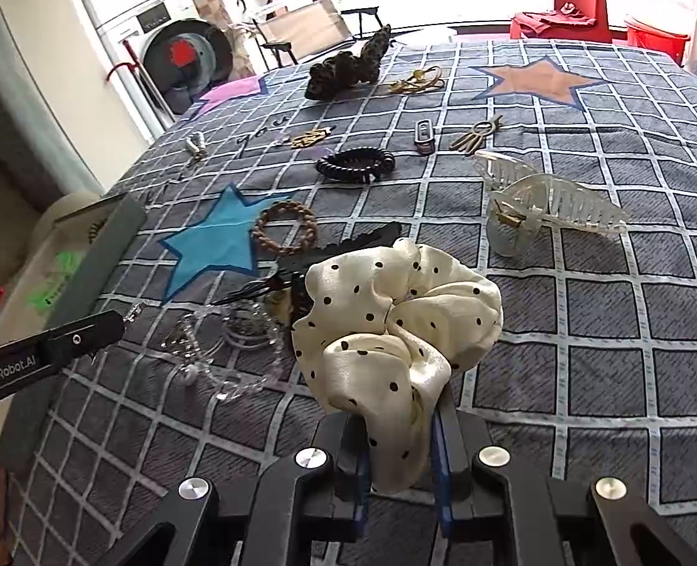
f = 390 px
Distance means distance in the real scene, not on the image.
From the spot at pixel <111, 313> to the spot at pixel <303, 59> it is 166.8 cm.
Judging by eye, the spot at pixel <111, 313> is 19.7 cm from the camera.
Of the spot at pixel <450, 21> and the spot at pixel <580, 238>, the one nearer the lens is the spot at pixel <580, 238>.
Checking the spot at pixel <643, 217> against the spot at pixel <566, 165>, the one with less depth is the spot at pixel <643, 217>.
